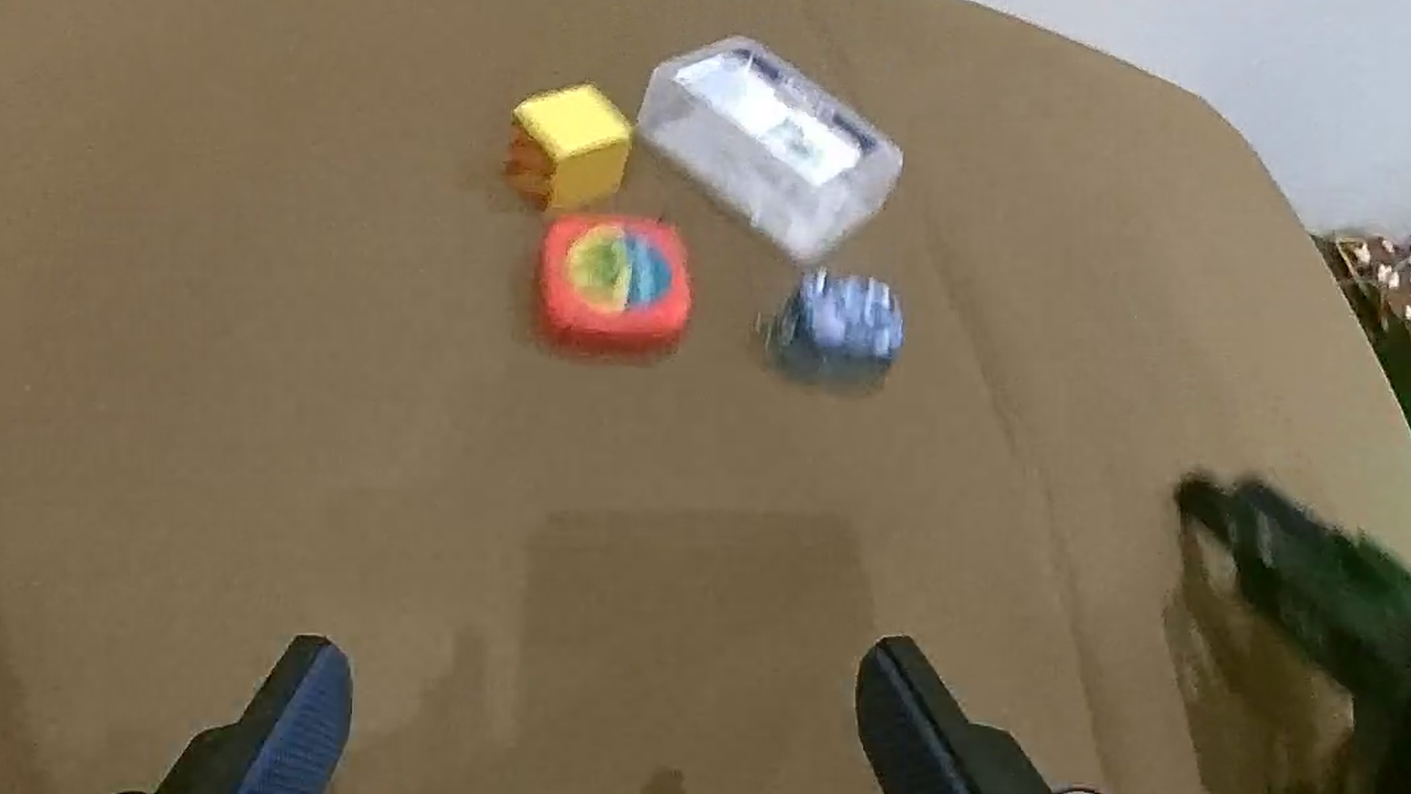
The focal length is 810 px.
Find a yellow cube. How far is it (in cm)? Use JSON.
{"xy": [570, 143], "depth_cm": 24.7}
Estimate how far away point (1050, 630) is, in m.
0.225
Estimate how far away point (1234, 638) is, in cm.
23.7
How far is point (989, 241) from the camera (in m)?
0.315
